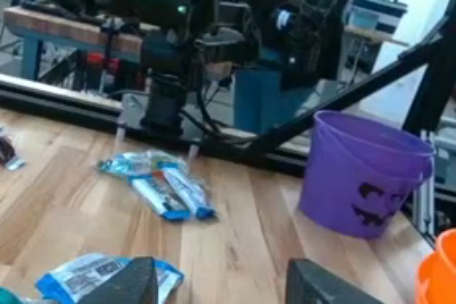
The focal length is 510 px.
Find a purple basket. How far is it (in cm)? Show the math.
Pixel: (369, 160)
Endpoints: (307, 165), (412, 190)
Size in pixels = √((412 - 307)² + (190 - 165)²) = 108 px
Real size ≈ 12.3 cm
Distance = focal length · real size / size in pixels = 510 · 12.3 / 108 = 58.1 cm
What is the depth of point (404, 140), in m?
0.65
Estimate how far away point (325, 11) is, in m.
1.87
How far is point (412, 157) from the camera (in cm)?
57.7
